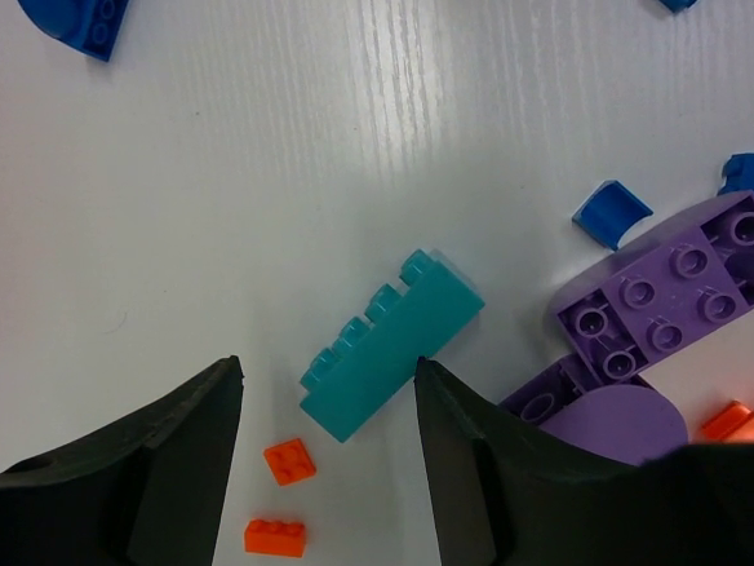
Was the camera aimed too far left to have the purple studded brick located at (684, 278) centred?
yes
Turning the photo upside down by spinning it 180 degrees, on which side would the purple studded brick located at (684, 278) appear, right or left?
left
